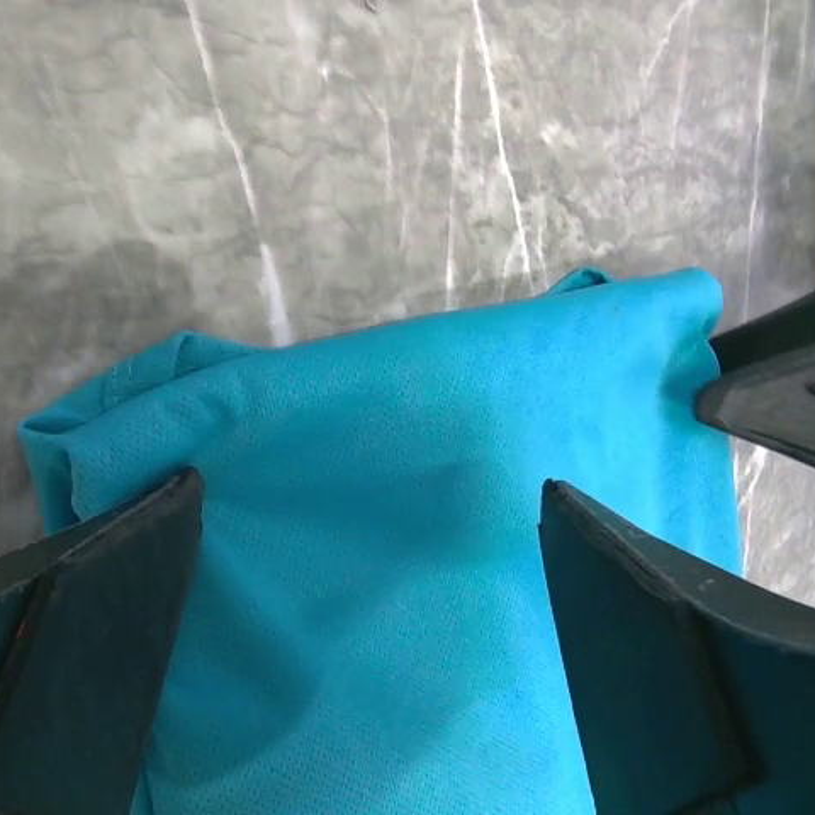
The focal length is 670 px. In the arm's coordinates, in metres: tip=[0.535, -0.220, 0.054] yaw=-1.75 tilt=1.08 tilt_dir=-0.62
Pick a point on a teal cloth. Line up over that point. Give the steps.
Teal cloth: pixel (365, 663)
Going straight down, the gripper lands at: (323, 485)
Offset right in the image ≈ 0.013 m
Offset up in the image ≈ -0.045 m
Image right, in the arm's axes = (cos(yaw), sin(yaw)) = (cos(-1.75), sin(-1.75)) = (-0.178, -0.984)
Image up, in the arm's axes = (-sin(yaw), cos(yaw)) = (0.984, -0.178)
Move = offset right × image right + offset up × image up = 0.013 × (-0.178, -0.984) + (-0.045) × (0.984, -0.178) = (-0.047, -0.005) m
Target = tip + move = (0.535, -0.220) + (-0.047, -0.005) = (0.488, -0.225) m
Distance to move = √((-0.047)² + (-0.005)²) = 0.047 m
Lined up already (within 0.02 m)? 0.047 ≥ 0.02, so no
